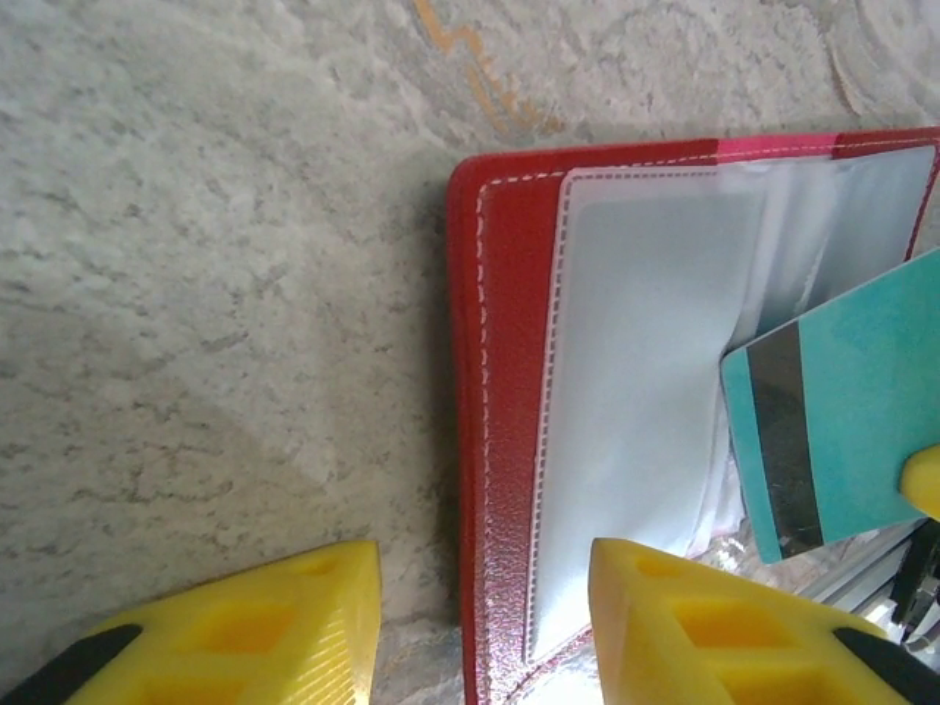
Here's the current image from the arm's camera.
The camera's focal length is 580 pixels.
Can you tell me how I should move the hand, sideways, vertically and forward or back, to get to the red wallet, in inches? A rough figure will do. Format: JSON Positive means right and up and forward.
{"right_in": 0, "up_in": 2, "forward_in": 0}

